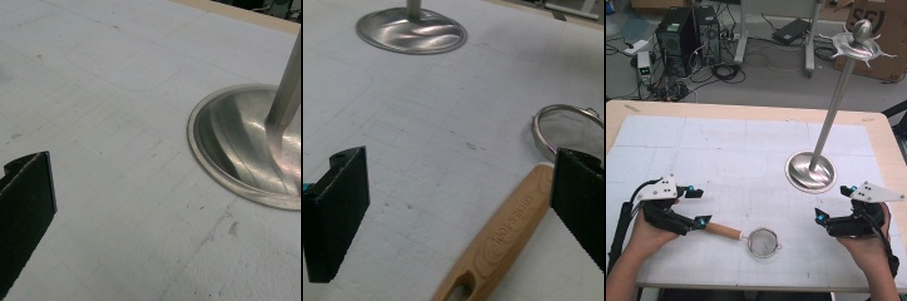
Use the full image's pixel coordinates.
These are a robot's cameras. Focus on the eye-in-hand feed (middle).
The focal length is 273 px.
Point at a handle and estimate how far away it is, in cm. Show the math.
Position in the image: (506, 231)
Endpoints: (483, 227), (519, 252)
Size in the image = sqrt((519 - 483)^2 + (252 - 227)^2) = 44 px
True size ≈ 2.2 cm
Distance = focal length * true size / size in the image = 273 * 2.2 / 44 = 13.7 cm
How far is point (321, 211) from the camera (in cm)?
6.8
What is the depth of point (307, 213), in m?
0.068
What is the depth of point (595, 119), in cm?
24.8
